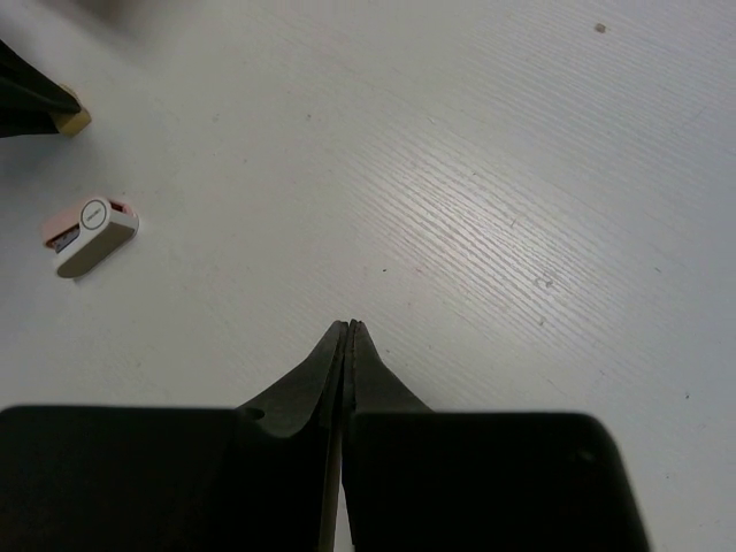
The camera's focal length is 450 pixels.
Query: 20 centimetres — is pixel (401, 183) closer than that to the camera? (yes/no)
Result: no
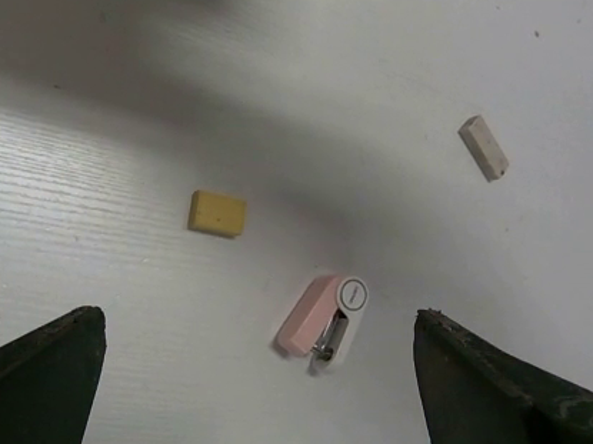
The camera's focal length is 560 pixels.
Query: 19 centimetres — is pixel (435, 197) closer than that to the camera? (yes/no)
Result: no
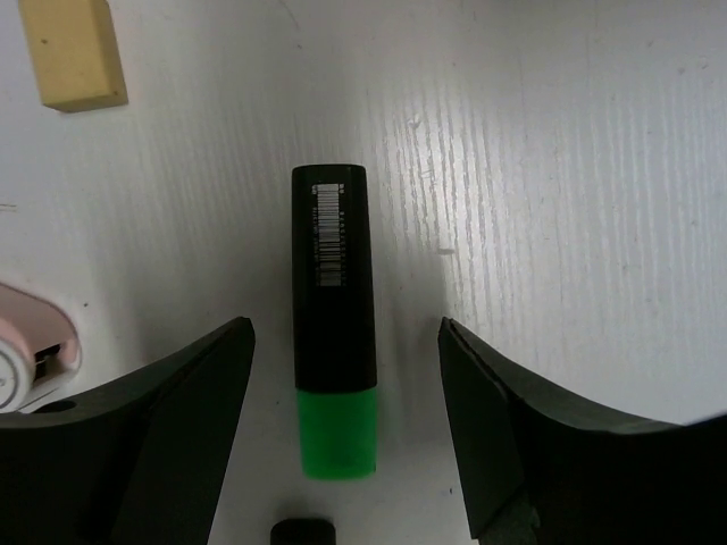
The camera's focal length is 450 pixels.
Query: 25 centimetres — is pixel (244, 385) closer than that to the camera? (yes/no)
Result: yes
